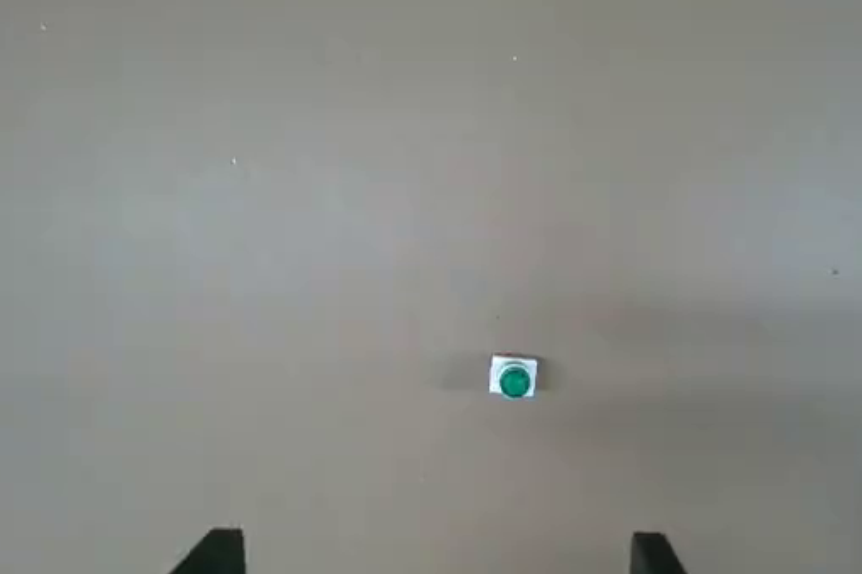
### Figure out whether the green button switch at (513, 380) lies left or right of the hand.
right

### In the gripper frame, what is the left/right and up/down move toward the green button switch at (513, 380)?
0.031 metres right and 0.037 metres down

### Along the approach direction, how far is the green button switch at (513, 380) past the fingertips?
approximately 0.370 metres

